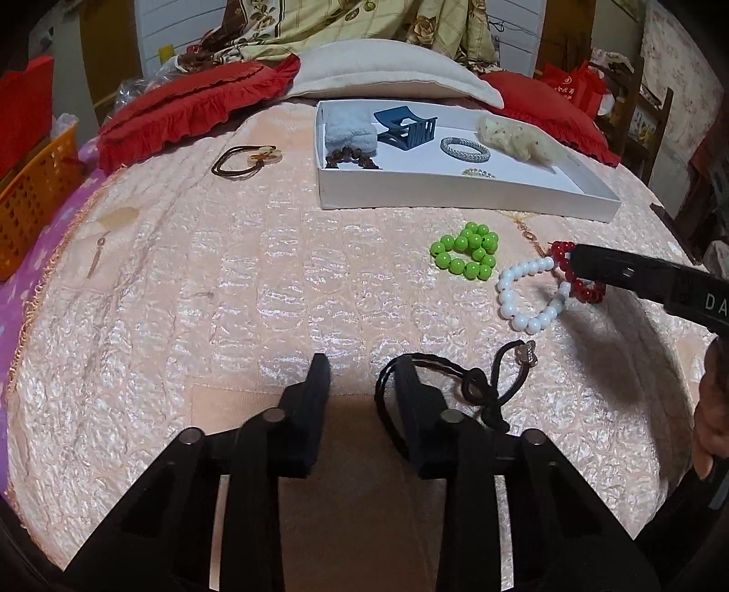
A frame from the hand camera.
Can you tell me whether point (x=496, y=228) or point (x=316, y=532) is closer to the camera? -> point (x=316, y=532)
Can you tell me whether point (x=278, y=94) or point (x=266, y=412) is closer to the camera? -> point (x=266, y=412)
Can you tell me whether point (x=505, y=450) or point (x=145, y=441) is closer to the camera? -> point (x=505, y=450)
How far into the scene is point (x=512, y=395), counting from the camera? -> 11.8 cm
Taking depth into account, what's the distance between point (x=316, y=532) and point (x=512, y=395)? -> 10.9 cm
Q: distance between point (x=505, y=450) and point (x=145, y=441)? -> 15.4 cm
